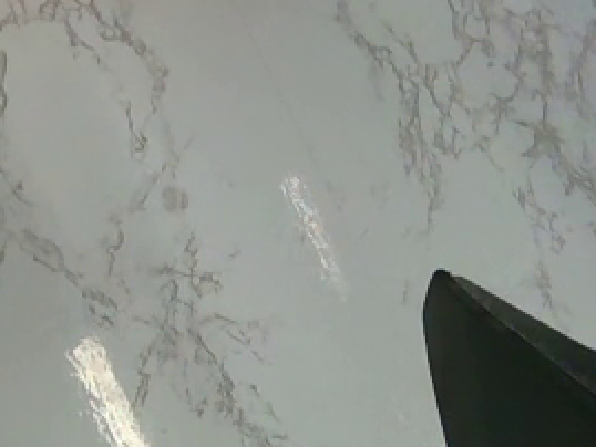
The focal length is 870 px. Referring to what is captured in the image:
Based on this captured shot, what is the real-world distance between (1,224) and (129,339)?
74 millimetres

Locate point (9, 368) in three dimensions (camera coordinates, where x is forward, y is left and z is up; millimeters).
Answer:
(345, 118, -59)

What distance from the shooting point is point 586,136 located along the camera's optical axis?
1.756 feet

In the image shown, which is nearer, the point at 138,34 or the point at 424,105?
the point at 138,34

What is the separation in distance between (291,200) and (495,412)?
0.310 m

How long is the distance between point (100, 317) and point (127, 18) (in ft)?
0.474

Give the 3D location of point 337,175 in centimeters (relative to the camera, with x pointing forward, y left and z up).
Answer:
(44.4, -1.9, 2.4)

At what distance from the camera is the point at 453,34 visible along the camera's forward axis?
505mm

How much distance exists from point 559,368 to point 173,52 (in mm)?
339

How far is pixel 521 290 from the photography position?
484 mm

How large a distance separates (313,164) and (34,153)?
14.1 centimetres

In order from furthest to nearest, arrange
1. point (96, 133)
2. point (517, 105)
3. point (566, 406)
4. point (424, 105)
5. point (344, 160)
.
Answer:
point (517, 105)
point (424, 105)
point (344, 160)
point (96, 133)
point (566, 406)

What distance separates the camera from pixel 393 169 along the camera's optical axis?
46.2 cm

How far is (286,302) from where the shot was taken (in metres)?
0.414

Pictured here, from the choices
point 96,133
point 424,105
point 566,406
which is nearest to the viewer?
point 566,406

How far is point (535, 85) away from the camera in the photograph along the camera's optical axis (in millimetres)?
526

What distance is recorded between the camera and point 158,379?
0.375 metres

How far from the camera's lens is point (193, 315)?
39.0cm

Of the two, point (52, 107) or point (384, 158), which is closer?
point (52, 107)

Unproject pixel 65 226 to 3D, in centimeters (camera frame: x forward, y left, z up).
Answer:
(37.0, 10.1, -0.1)

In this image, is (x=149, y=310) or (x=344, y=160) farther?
(x=344, y=160)

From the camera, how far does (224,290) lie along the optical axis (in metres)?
0.400
